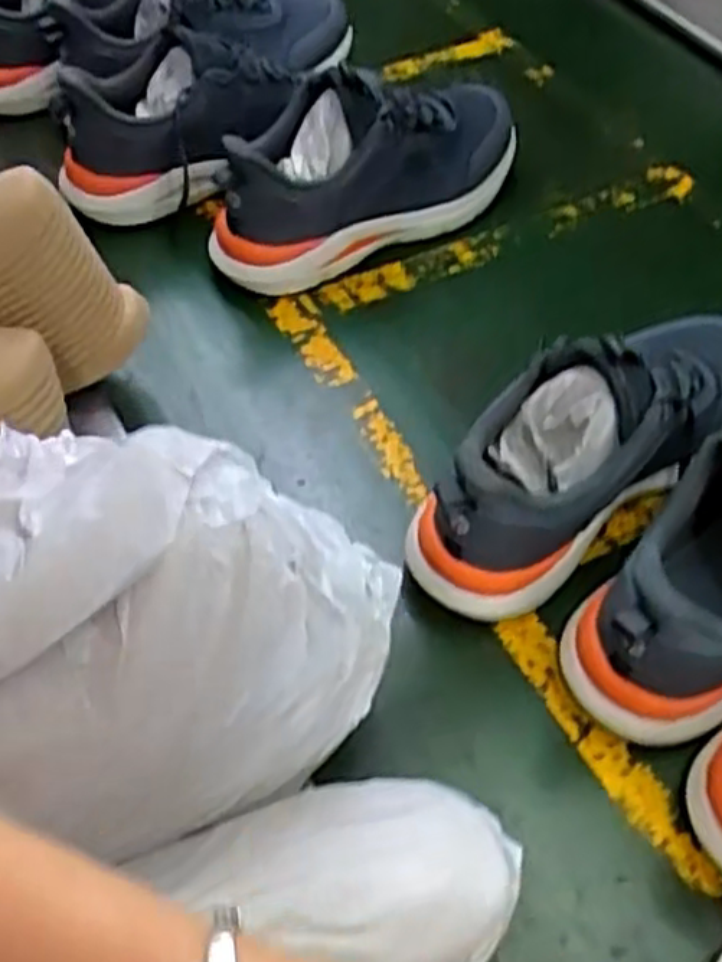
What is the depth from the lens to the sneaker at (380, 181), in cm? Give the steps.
Edges: (207, 246), (515, 122)
True size across the line of sight ≈ 30.0 cm
Size in the image = √((515 − 207)² + (246 − 122)²) = 332 px
Focal length ≈ 970 px
Depth = focal length × true size ÷ size in the image = 970 × 30.0 ÷ 332 = 87.7 cm
